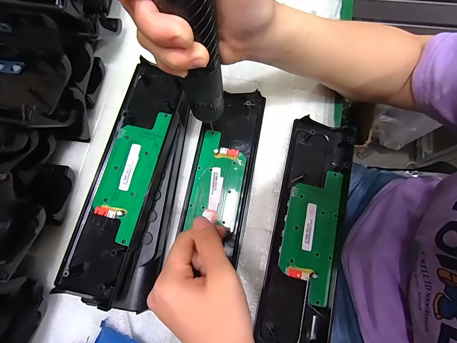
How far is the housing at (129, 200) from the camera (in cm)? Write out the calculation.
Endpoints: (175, 77), (87, 304)
Real span ≈ 25.2 cm
Span in the image = √((175 − 87)² + (304 − 77)²) = 243 px
Focal length ≈ 240 px
Distance from the camera = focal length × real span / span in the image = 240 × 25.2 / 243 = 24.9 cm
